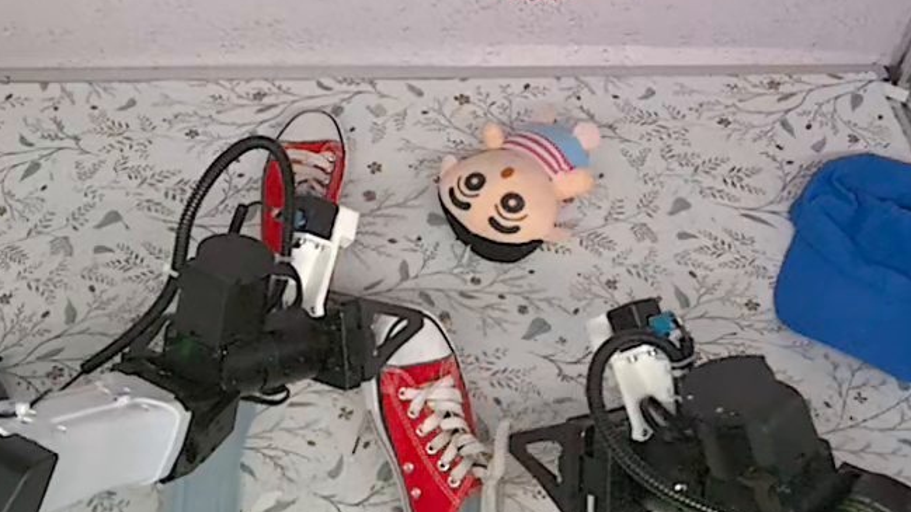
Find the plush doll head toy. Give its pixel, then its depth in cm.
(501, 199), 101.7 cm
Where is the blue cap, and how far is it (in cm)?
(882, 267), 102.3 cm
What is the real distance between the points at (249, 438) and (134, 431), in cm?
33.9
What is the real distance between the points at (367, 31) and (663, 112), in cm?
35.8
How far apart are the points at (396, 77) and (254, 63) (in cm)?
17.5
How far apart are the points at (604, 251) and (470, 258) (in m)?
0.143
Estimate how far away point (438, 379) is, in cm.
86.5
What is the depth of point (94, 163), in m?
1.153
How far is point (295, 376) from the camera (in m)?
0.796
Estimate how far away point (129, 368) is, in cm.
70.6
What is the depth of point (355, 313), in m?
0.795
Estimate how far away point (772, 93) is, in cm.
122.7
